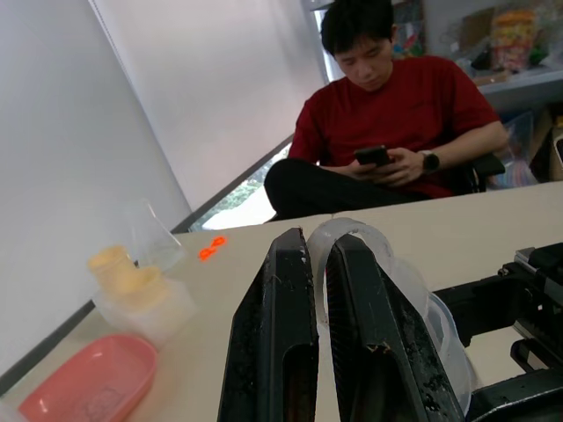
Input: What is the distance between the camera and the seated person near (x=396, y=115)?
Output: I'd say 1008 millimetres.
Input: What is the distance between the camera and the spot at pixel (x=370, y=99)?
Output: I'd say 1036 millimetres.
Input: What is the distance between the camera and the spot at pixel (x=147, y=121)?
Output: I'd say 919 millimetres.
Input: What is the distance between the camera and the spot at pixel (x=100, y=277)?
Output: I'd say 465 millimetres.
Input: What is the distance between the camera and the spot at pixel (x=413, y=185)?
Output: I'd say 946 millimetres.
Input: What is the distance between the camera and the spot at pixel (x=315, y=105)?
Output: I'd say 1118 millimetres.
